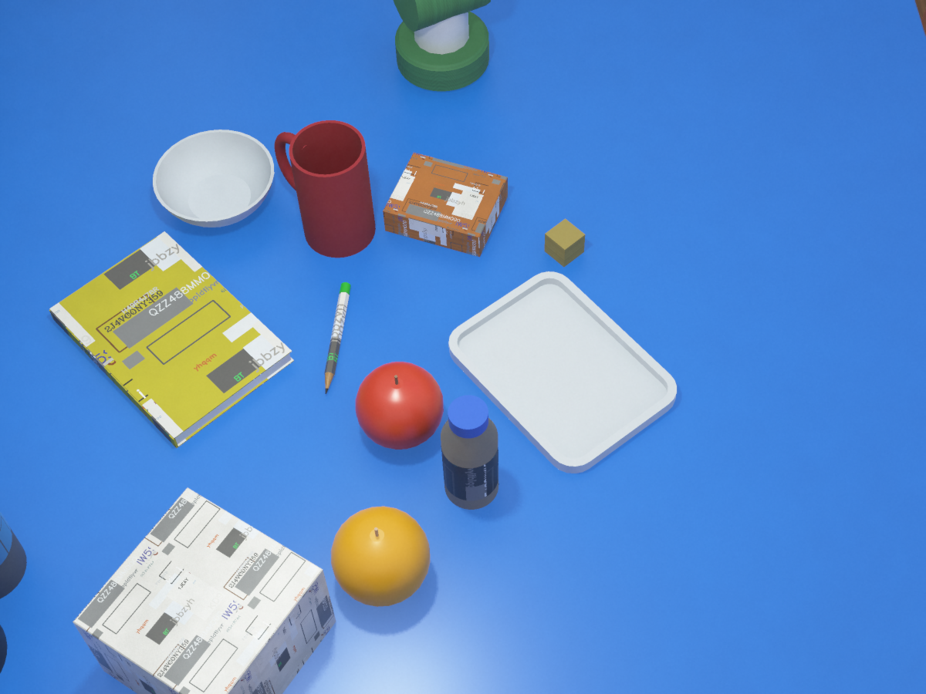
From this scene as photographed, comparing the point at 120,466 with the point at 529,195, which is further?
the point at 529,195

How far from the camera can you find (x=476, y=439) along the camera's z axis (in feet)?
3.44

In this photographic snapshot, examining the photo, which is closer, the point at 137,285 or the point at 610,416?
the point at 610,416

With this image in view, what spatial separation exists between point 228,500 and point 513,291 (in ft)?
1.00

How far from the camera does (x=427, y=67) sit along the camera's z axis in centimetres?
136.0

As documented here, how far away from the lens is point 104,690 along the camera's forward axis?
3.435 ft

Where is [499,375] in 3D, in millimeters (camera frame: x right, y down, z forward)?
(31, 24, 1192)

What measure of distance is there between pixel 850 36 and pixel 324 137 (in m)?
0.56

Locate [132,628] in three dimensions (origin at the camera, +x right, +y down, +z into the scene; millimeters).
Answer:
(-229, 195, 975)

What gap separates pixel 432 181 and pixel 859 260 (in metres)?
0.39

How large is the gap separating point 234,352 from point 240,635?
302 millimetres

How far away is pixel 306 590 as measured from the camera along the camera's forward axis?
0.99 metres

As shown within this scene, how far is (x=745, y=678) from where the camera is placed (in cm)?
103.8

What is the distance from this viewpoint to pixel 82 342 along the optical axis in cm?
120.8

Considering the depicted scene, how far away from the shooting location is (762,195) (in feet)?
4.26

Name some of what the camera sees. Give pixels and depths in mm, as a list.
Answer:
- box (446, 204): 1266 mm
- bowl (214, 177): 1326 mm

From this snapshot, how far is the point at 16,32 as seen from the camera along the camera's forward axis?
1.45 metres
